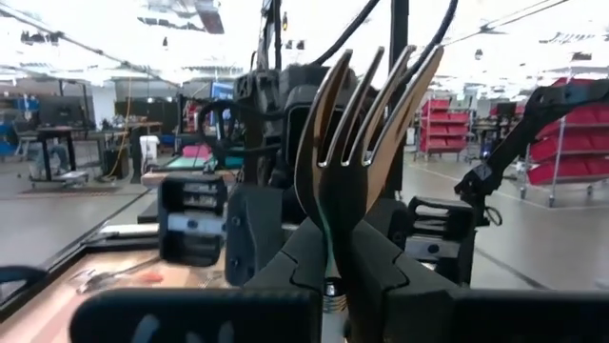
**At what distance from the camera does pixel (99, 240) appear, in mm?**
716

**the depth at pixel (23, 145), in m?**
4.920

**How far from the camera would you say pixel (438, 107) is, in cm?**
525.5

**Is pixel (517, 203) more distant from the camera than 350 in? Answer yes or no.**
no

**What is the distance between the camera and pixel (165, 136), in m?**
5.010

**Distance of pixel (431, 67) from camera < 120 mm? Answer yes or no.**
yes

